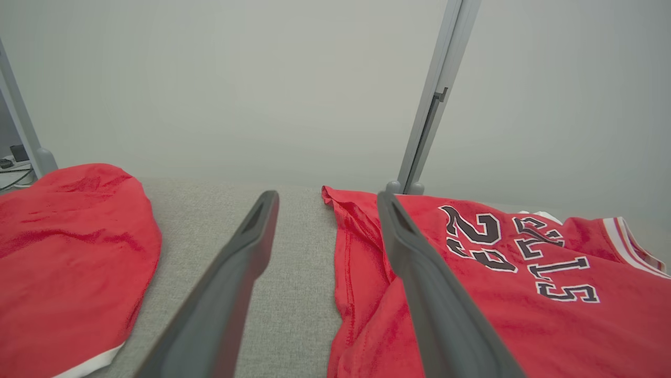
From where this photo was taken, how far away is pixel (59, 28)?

52.2 cm

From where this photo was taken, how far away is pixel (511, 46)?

56.3 cm

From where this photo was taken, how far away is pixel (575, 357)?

19.7 cm

